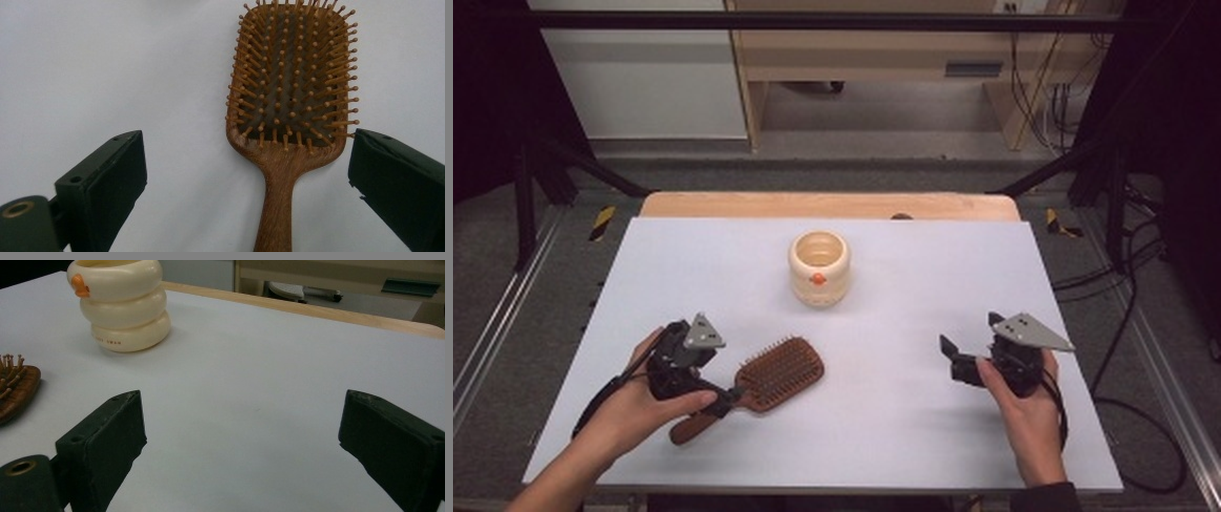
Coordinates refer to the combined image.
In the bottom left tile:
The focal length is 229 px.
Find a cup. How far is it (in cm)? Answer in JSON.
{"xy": [123, 304], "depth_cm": 24.8}
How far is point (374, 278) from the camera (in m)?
1.14
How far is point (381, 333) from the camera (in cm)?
31.2
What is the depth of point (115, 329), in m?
0.26
